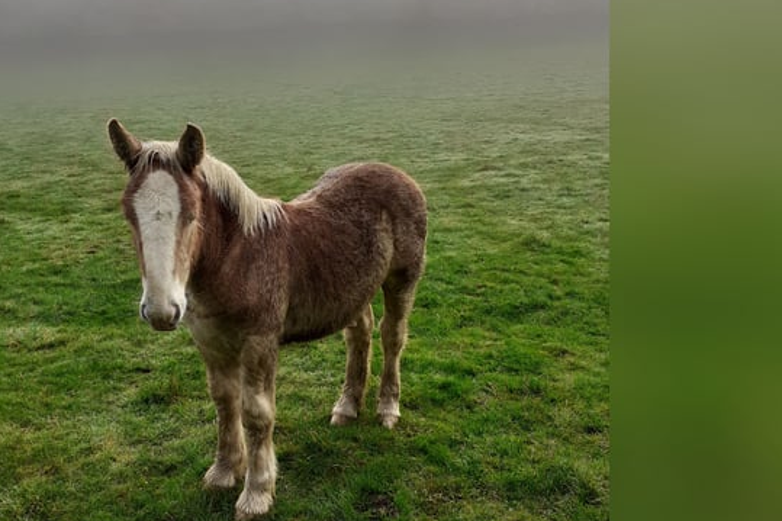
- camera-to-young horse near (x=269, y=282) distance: 2.5 metres.
